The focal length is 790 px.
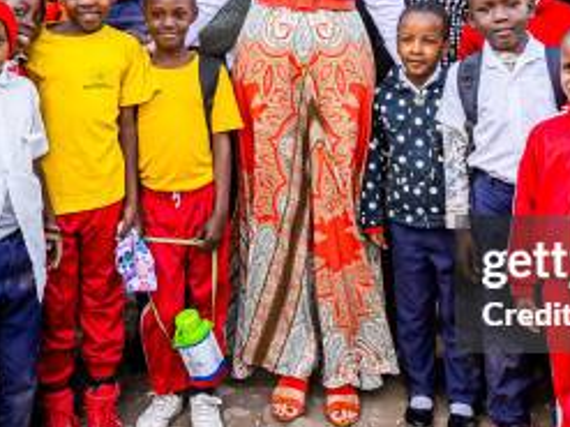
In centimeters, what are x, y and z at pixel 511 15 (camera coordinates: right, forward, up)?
(73, 247, 64)

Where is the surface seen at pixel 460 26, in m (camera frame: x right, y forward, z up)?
(0.68, 2.94, 0.72)

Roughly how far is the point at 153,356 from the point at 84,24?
118 cm

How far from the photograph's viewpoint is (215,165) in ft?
9.17

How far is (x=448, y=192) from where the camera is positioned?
2620 mm

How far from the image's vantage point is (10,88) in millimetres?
2418

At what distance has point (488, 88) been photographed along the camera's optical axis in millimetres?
2546

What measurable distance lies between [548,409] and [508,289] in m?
0.72

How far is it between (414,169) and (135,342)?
1412 mm

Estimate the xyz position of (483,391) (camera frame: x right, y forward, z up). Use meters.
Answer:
(0.70, 2.82, -0.62)

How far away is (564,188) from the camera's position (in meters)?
2.28

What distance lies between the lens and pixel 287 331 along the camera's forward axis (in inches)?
115

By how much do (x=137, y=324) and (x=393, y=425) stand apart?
1272mm

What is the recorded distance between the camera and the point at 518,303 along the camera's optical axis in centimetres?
242

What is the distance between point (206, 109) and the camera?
2.77m

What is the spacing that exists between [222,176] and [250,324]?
1.82 ft

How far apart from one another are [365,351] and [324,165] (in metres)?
0.70

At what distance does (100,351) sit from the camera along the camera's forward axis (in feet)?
9.04
